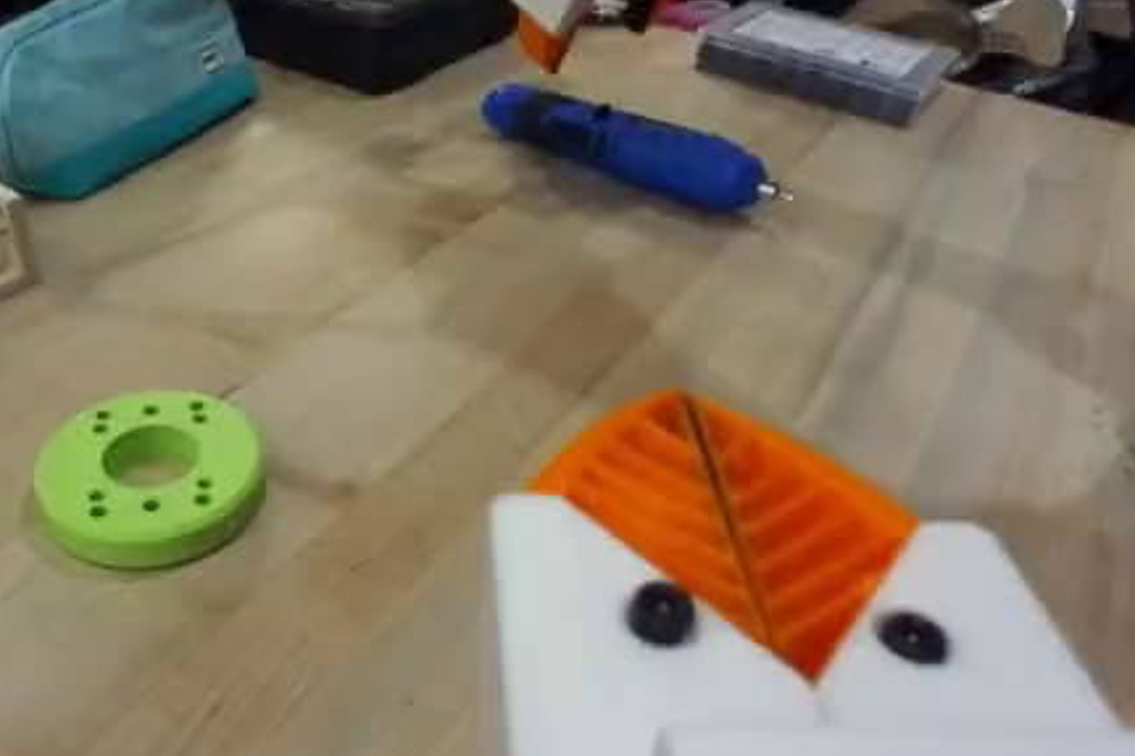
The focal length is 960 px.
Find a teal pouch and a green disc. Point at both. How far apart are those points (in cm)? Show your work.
Teal pouch: at (114, 72), depth ≈ 60.3 cm
Green disc: at (148, 470), depth ≈ 40.2 cm
Difference in the image plane ≈ 24.8 cm
Depth difference = 60.3 - 40.2 = 20.1 cm
Total distance = √(difference in the image plane² + depth difference²) = √(24.8² + 20.1²) = 31.9 cm
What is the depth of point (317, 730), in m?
0.315
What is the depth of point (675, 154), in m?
0.613
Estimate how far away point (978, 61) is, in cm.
135.9
